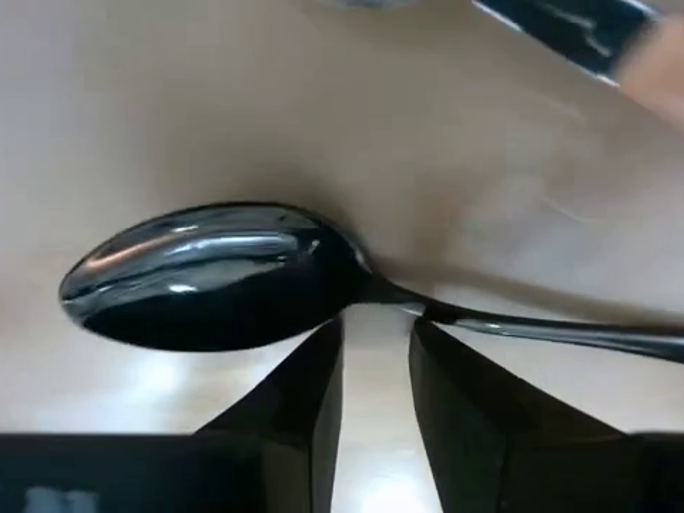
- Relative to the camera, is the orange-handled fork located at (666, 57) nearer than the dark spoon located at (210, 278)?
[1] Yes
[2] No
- [1] Yes
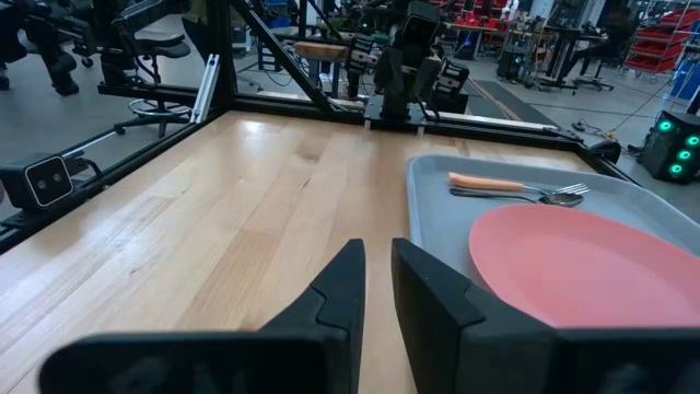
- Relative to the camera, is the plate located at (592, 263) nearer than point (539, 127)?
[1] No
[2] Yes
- [2] Yes
